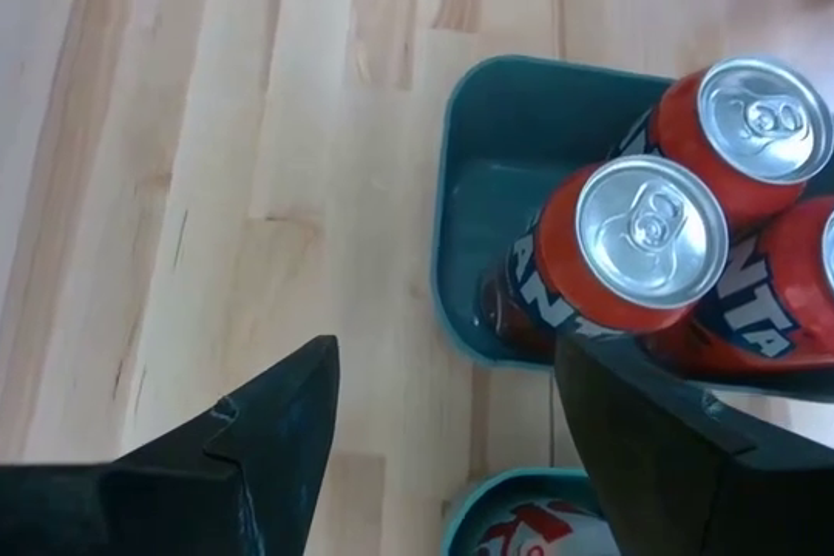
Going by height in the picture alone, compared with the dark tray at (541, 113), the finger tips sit lower.
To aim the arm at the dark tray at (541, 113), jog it 55 millimeters right and 44 millimeters up.
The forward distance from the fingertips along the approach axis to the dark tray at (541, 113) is 180 millimeters.
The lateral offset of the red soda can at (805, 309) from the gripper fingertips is 129 millimeters right.
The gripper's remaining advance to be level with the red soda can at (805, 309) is 67 millimeters.
